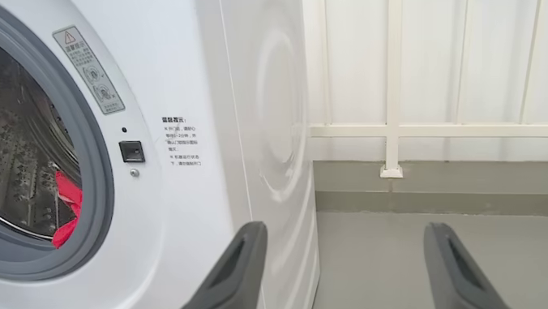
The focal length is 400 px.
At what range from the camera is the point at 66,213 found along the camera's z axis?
0.560 m

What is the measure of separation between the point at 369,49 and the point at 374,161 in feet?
1.117

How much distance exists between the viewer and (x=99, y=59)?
1.224ft

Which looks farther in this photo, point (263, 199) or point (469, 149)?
point (469, 149)

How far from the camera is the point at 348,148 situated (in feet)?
3.948

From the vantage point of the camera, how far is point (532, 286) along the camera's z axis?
0.732 metres

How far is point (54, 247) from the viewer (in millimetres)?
509

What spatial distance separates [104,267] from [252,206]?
18.3cm

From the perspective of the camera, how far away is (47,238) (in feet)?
1.829

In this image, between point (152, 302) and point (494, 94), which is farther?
point (494, 94)

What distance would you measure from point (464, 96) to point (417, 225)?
399 mm

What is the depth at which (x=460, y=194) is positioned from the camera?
1.006 m

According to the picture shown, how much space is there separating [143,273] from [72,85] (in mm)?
205

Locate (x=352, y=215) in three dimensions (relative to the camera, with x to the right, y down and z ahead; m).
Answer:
(0.211, 0.165, 1.055)

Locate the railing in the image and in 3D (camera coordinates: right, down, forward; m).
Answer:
[544, 131], at (0.745, -0.065, 1.003)

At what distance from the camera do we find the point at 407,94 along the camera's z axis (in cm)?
110.7

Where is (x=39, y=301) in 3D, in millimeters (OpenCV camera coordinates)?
(-284, 179, 512)

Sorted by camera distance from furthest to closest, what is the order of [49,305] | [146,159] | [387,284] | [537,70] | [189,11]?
[537,70] → [387,284] → [49,305] → [146,159] → [189,11]
